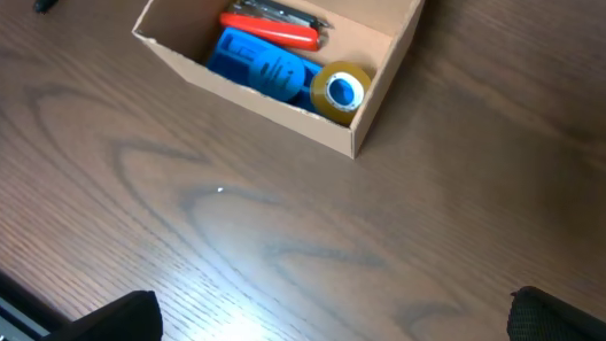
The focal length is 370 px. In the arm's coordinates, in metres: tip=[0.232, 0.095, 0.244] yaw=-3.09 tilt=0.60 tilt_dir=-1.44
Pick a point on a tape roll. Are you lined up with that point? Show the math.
Tape roll: pixel (340, 84)
Spot straight below the gripper: (347, 263)
Gap right in the image ≈ -0.005 m
Gap up in the image ≈ 0.160 m
Image right, in the arm's axes = (cos(yaw), sin(yaw)) = (cos(-3.09), sin(-3.09)) = (-0.999, -0.052)
Image up, in the arm's axes = (-sin(yaw), cos(yaw)) = (0.052, -0.999)
Move = gap right × image right + gap up × image up = -0.005 × (-0.999, -0.052) + 0.160 × (0.052, -0.999) = (0.013, -0.160) m
Target = tip + move = (0.232, 0.095) + (0.013, -0.160) = (0.245, -0.065) m
Distance to move = √(0.013² + (-0.160)²) = 0.161 m
Lined up (within 0.02 m)? 0.161 ≥ 0.02, so no
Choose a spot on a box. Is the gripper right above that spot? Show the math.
Box: pixel (368, 4)
Spot straight below the gripper: (347, 263)
Gap right in the image ≈ 0.022 m
Gap up in the image ≈ 0.236 m
Image right, in the arm's axes = (cos(yaw), sin(yaw)) = (cos(-3.09), sin(-3.09)) = (-0.999, -0.052)
Image up, in the arm's axes = (-sin(yaw), cos(yaw)) = (0.052, -0.999)
Move = gap right × image right + gap up × image up = 0.022 × (-0.999, -0.052) + 0.236 × (0.052, -0.999) = (-0.010, -0.237) m
Target = tip + move = (0.232, 0.095) + (-0.010, -0.237) = (0.222, -0.142) m
Distance to move = √((-0.010)² + (-0.237)²) = 0.237 m
Lined up (within 0.02 m)? 0.237 ≥ 0.02, so no
